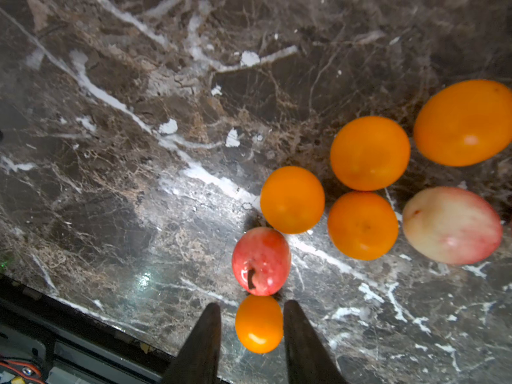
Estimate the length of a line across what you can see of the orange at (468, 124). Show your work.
True size ≈ 3.2 cm
Edges: (455, 84), (480, 161)
Size in pixels = √((480 − 455)² + (161 − 84)²) = 81 px
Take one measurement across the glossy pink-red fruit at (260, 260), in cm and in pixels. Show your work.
True size ≈ 3.2 cm
Edges: (232, 255), (290, 267)
Size in pixels = √((290 − 232)² + (267 − 255)²) = 59 px
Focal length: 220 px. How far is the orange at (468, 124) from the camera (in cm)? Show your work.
Distance from the camera = focal length × true size ÷ size in pixels = 220 × 3.2 ÷ 81 = 8.7 cm
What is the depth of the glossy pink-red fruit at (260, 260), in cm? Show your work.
Distance from the camera = focal length × true size ÷ size in pixels = 220 × 3.2 ÷ 59 = 11.9 cm
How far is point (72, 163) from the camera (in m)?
0.145
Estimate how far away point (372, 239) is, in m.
0.101
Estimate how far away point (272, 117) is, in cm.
11.9
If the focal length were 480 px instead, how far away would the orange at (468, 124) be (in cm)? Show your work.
Distance from the camera = focal length × true size ÷ size in pixels = 480 × 3.2 ÷ 81 = 19.0 cm
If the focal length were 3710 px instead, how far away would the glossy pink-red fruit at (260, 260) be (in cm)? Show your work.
Distance from the camera = focal length × true size ÷ size in pixels = 3710 × 3.2 ÷ 59 = 201.2 cm
